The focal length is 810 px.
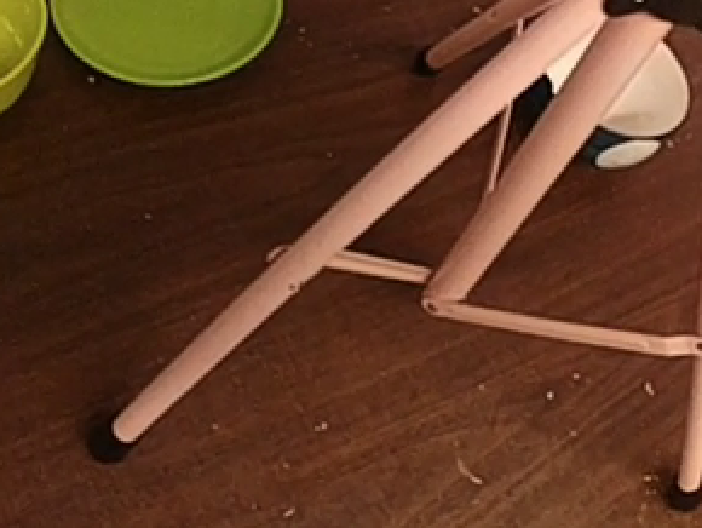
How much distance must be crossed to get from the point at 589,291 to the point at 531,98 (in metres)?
0.128

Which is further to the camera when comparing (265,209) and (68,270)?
(265,209)

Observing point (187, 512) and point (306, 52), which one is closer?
point (187, 512)

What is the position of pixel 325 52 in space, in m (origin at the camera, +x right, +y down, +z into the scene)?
(-0.018, -0.139, 0.525)

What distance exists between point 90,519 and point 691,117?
49.7cm

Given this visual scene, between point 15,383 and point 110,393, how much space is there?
0.049 m

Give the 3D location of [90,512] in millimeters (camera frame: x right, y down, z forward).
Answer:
(-125, 118, 366)

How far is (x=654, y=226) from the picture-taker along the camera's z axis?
0.519 m

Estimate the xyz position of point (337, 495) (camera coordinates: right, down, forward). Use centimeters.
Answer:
(-0.8, 11.5, 39.5)

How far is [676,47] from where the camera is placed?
611 millimetres

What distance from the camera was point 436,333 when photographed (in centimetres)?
44.8

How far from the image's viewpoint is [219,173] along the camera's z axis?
0.466m

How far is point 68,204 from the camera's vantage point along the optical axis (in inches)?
17.18

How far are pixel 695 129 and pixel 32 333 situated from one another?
1.568 feet

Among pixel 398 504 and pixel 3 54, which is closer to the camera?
pixel 398 504

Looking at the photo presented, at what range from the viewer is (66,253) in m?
0.423

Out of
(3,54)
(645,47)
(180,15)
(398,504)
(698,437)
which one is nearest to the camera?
(645,47)

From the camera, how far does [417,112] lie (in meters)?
0.518

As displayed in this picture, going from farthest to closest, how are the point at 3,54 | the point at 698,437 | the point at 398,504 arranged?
the point at 3,54
the point at 398,504
the point at 698,437

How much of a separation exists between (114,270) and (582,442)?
0.894 ft

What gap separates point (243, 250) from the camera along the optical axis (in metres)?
0.447

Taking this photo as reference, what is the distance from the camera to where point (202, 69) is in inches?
19.13

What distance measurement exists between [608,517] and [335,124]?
0.283m
